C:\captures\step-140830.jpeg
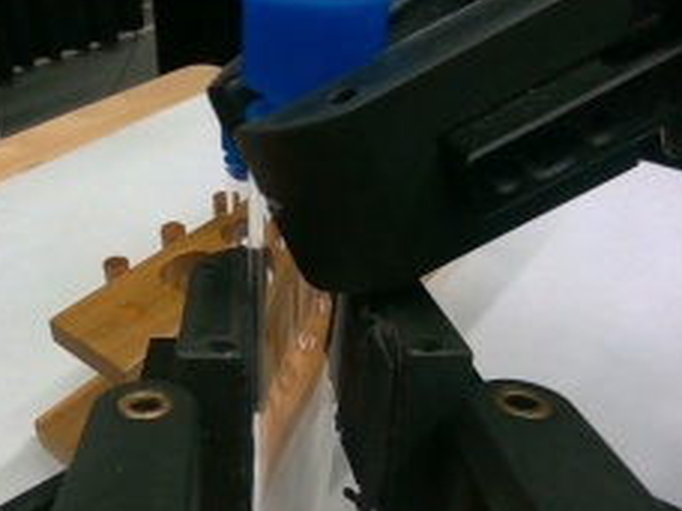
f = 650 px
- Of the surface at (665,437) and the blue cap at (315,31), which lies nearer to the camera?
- The blue cap at (315,31).
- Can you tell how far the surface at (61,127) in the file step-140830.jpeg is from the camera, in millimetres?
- 532 millimetres.
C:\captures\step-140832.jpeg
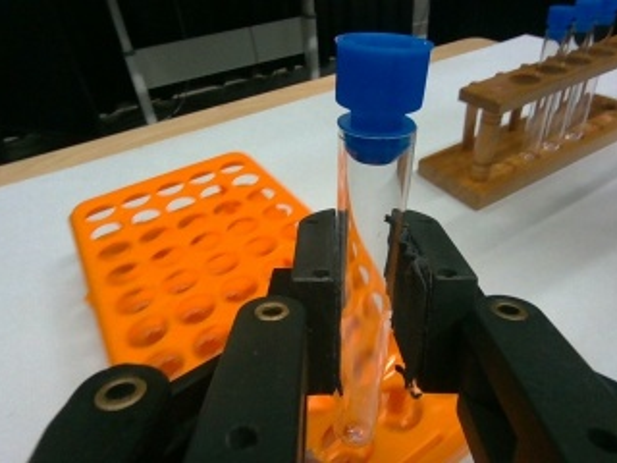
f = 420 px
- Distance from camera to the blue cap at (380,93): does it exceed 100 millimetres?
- No.
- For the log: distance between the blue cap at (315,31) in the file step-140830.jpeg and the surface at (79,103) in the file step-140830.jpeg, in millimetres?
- 2211 millimetres.
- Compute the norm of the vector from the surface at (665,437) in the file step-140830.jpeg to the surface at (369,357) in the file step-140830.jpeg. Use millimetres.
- 251 millimetres.
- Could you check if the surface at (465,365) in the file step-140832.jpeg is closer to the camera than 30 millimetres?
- No.
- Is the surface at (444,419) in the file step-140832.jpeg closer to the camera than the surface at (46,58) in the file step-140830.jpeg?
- Yes.
